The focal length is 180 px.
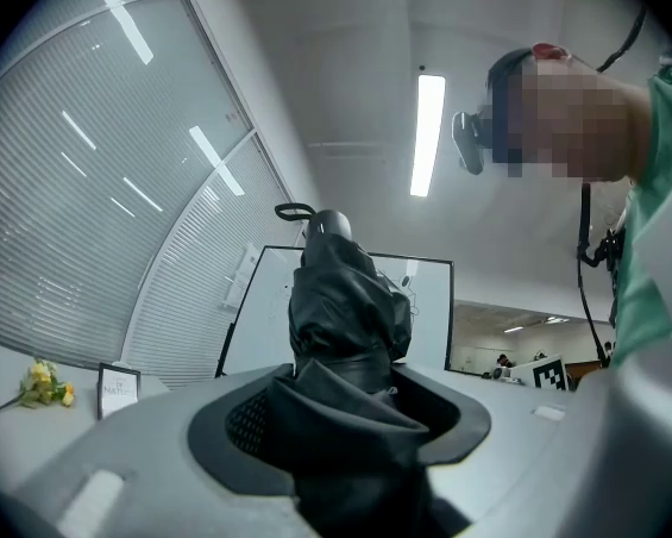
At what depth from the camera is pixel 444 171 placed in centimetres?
186.3

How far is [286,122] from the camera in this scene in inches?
55.76

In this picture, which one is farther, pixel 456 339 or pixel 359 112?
pixel 456 339

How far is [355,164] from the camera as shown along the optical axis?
2240 millimetres

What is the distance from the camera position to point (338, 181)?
2530 millimetres

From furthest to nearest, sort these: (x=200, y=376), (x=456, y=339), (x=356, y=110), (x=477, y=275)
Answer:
(x=456, y=339) > (x=477, y=275) > (x=356, y=110) > (x=200, y=376)

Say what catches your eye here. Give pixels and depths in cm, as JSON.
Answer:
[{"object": "umbrella", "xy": [347, 298], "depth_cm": 9.9}]

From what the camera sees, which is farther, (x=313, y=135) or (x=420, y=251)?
(x=420, y=251)

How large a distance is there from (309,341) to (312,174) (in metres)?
2.339

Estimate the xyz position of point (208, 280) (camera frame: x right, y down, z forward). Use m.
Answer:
(-0.803, 0.065, 1.000)

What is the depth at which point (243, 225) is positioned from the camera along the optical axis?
1234 millimetres

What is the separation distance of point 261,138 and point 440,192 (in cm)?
219.2

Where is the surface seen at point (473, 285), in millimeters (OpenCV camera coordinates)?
(2166, 235, 2389)

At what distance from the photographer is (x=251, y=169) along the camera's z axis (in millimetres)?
1195

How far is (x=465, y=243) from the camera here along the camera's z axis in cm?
246.4

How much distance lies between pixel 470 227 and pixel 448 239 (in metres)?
0.380

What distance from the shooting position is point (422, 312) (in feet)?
2.644

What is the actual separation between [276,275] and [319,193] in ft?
5.316
